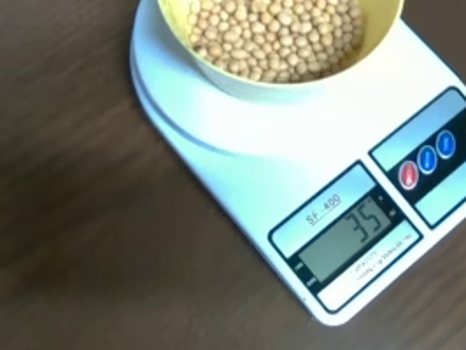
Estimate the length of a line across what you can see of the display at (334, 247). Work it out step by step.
Physical span ≈ 5.0 cm
Edges: (310, 268), (380, 210)
Span in the image = √((380 - 310)² + (268 - 210)²) = 91 px
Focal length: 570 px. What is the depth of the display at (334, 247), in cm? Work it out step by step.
Depth = focal length × physical span / span in the image = 570 × 5.0 / 91 = 31.3 cm
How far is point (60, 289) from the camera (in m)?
0.309
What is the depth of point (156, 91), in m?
0.302
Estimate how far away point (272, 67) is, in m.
0.291
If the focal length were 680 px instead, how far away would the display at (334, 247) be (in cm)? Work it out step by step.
Depth = focal length × physical span / span in the image = 680 × 5.0 / 91 = 37.4 cm
